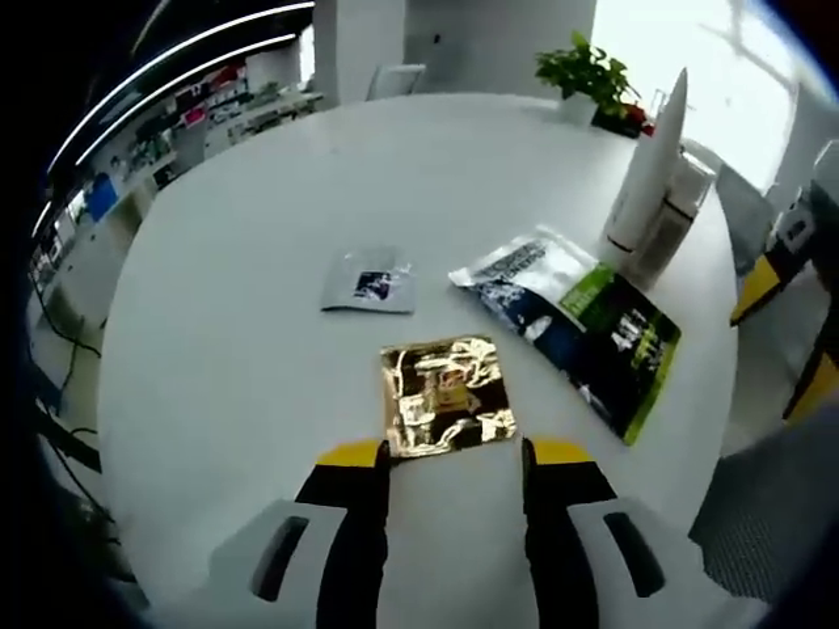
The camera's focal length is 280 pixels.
If you walked around to the far side and faced the camera, would the bottle at pixel 645,271 be on your left or right relative to the gold sachet at pixel 447,405? Answer: left
To swap the gold sachet at pixel 447,405 and the bottle at pixel 645,271, which way should someone at the camera slide the bottle at pixel 645,271, left or right? Answer: left
